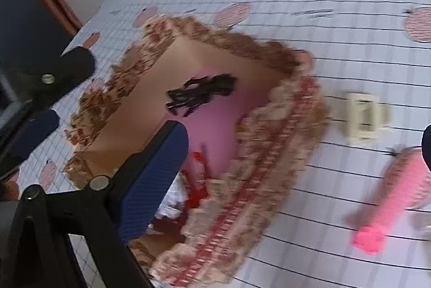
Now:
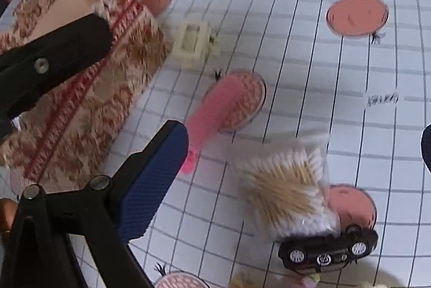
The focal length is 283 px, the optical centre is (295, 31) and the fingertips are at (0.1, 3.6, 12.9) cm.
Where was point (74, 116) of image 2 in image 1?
[243, 214]
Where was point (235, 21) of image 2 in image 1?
[398, 92]
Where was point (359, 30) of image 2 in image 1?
out of view
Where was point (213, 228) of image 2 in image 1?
out of view
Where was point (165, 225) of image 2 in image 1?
out of view
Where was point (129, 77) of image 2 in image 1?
[298, 159]
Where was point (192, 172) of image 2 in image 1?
[379, 251]
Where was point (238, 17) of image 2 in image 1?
[400, 88]
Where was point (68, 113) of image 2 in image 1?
[237, 212]
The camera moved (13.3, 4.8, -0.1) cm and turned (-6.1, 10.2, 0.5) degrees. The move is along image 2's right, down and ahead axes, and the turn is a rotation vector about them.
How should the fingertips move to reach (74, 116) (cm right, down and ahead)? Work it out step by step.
Same point in image 1: (243, 214)
Lens distortion: too large to triangulate
Depth by eye ~ 20.4 cm
Right of the camera ~ -21.8 cm
Down from the camera ~ 8.4 cm
From the fingertips = (right, down, depth) - fingertips = (-21.8, 8.4, 20.4) - (0.1, 3.6, 12.9) = (-21.9, 4.8, 7.5) cm
Between the fingers? no
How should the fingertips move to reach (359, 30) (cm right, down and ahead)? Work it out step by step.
Same point in image 1: out of view, so can't triangulate
Depth by eye ~ 28.8 cm
Right of the camera = (x - centre x) * depth / focal length = (359 - 295) * 28.8 / 283 = 6.5 cm
Down from the camera = (y - centre y) * depth / focal length = (30 - 31) * 28.8 / 283 = -0.1 cm
From the fingertips = (right, down, depth) - fingertips = (6.5, -0.1, 28.8) - (0.1, 3.6, 12.9) = (6.4, -3.7, 15.9) cm
Between the fingers? no
